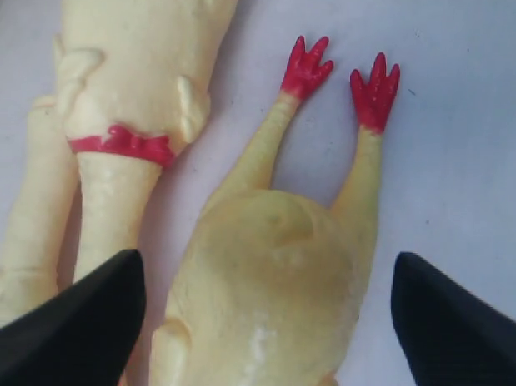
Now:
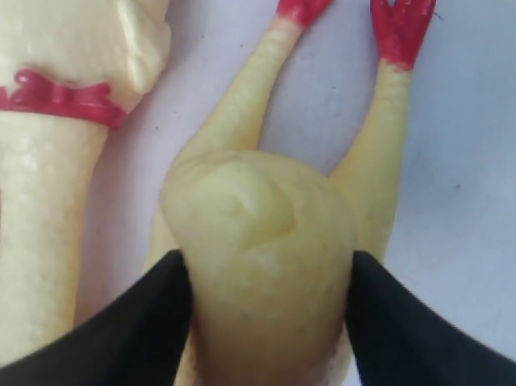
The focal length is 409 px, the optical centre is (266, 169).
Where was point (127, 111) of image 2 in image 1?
[175, 156]
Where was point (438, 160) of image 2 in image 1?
[411, 203]
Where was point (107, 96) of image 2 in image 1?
[167, 145]
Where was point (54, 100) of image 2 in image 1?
[132, 146]
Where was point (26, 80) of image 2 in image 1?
[115, 132]
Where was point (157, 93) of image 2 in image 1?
[196, 143]
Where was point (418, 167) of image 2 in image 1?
[396, 208]
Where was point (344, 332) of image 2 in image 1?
moved
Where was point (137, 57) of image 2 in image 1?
[188, 118]
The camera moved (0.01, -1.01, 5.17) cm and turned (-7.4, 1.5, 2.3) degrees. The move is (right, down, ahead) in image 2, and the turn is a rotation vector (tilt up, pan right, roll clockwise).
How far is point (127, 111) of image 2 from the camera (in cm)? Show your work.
Same point in image 1: (175, 156)
Lens distortion: small
Without the rotation = (175, 156) rotated by (7.4, -1.5, -2.3) degrees = (161, 106)
Disparity in x = 161 - 127 = 34 px
Pixels from centre = 161 - 266 = -105 px
Depth = (focal length * move right - pixels from centre * move ahead) / disparity = (409 * 0.01 - (-105) * 5.17) / 34 = (4.09 - (-542.85)) / 34 = 546.94 / 34 = 16.1 cm
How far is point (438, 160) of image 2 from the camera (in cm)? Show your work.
Same point in image 1: (411, 203)
Lens distortion: small
Without the rotation = (411, 203) rotated by (7.4, -1.5, -2.3) degrees = (399, 144)
Disparity in x = 399 - 438 = -39 px
Pixels from centre = 399 - 266 = 133 px
Depth = (focal length * move right - pixels from centre * move ahead) / disparity = (409 * 0.01 - 133 * 5.17) / (-39) = (4.09 - 687.61) / (-39) = -683.52 / (-39) = 17.5 cm
